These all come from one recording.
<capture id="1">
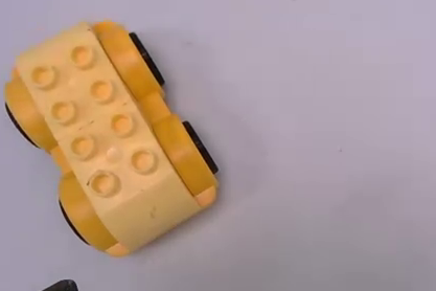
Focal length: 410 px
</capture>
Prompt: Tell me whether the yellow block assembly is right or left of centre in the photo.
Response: left

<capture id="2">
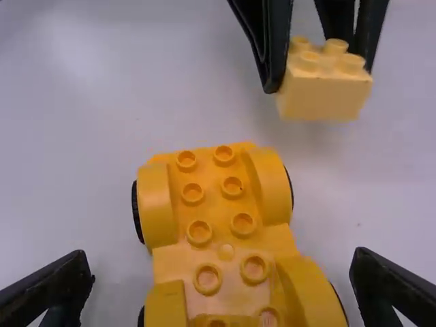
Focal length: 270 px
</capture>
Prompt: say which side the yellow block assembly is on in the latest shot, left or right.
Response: right

